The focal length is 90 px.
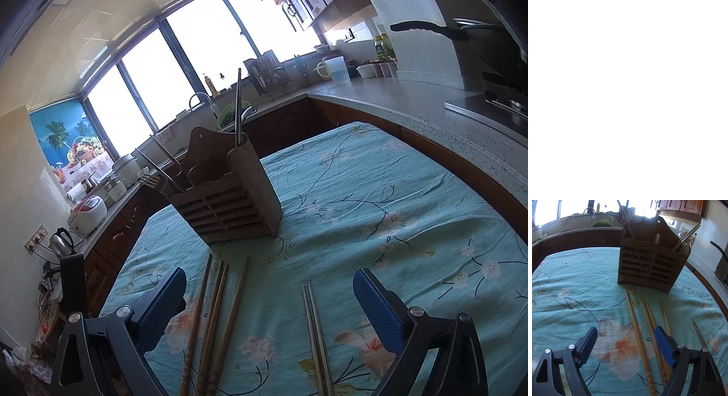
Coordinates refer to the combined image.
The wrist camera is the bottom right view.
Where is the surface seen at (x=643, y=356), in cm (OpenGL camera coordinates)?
(2.4, -9.9, -13.7)

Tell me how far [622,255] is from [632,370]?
8.96 inches

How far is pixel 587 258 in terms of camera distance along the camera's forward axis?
1.107 ft

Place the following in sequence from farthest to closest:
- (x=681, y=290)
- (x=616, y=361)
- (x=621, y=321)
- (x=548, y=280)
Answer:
1. (x=681, y=290)
2. (x=548, y=280)
3. (x=621, y=321)
4. (x=616, y=361)

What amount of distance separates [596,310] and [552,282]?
18.3 centimetres

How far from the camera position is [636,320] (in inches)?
7.29

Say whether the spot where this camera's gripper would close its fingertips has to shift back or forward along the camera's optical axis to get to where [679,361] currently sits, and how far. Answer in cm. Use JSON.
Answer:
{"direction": "back", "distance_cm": 7.5}

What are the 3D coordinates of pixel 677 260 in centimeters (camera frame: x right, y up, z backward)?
(11.3, 9.0, -19.0)

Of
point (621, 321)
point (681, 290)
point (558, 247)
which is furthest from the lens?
point (558, 247)

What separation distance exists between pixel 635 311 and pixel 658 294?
0.095 m

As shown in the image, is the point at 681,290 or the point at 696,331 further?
the point at 681,290

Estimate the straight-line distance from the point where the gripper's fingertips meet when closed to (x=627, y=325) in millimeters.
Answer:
47

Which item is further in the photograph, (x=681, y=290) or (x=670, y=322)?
(x=681, y=290)

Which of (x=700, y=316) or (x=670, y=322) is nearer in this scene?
(x=670, y=322)

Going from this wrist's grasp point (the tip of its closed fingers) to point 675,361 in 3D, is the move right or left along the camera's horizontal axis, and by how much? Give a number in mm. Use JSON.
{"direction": "right", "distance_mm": 45}

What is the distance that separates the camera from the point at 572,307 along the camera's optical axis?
0.571ft

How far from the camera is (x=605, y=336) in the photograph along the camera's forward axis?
0.151 metres

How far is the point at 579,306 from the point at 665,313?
0.197 m

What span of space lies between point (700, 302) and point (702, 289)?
0.127 metres

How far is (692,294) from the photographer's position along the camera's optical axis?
0.299 meters

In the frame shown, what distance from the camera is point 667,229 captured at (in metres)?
0.187

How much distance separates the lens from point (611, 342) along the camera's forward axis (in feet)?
0.477

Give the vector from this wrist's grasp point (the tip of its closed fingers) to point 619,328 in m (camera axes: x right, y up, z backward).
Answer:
(-0.014, -0.014, -0.038)

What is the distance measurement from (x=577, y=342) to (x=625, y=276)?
0.642 feet

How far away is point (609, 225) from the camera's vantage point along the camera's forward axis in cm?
114.7

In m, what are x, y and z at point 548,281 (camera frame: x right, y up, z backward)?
(-0.261, 0.059, -0.212)

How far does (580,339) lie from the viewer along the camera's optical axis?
0.263ft
